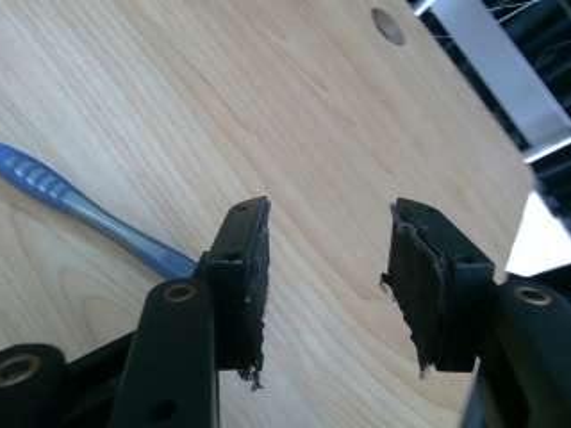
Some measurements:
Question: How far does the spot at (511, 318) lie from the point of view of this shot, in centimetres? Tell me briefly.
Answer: The spot at (511, 318) lies at roughly 6 centimetres from the camera.

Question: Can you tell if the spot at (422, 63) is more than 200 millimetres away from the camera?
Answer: yes

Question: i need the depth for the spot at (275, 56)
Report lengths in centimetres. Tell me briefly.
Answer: Along the camera's viewing axis, the spot at (275, 56) is 28 centimetres out.

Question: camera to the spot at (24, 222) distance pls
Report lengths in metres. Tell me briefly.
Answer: Seen from the camera, the spot at (24, 222) lies at a depth of 0.15 metres.

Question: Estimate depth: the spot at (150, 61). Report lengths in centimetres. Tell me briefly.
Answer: The distance between the lens and the spot at (150, 61) is 22 centimetres.

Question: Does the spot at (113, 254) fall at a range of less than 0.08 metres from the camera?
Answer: no

